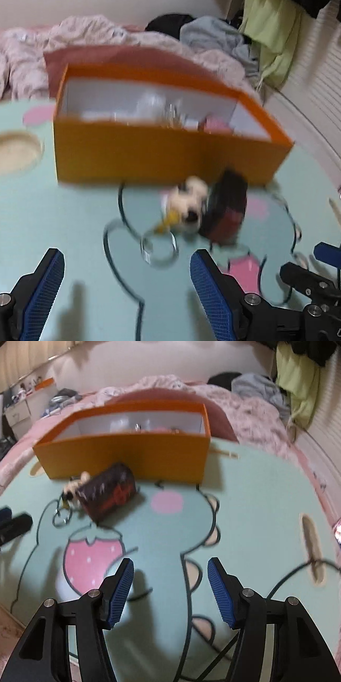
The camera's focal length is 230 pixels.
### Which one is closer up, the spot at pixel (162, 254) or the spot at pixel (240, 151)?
The spot at pixel (162, 254).

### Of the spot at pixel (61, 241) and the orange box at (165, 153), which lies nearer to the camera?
The spot at pixel (61, 241).

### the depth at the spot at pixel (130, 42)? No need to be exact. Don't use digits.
Seventy-nine centimetres.

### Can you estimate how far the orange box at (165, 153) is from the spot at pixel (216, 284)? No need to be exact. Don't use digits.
Twelve centimetres.

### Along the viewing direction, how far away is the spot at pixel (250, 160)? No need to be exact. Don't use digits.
Twenty-three centimetres.

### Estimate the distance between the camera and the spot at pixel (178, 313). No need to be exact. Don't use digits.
Thirteen centimetres.

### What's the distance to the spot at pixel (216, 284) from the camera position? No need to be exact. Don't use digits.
Eight centimetres.

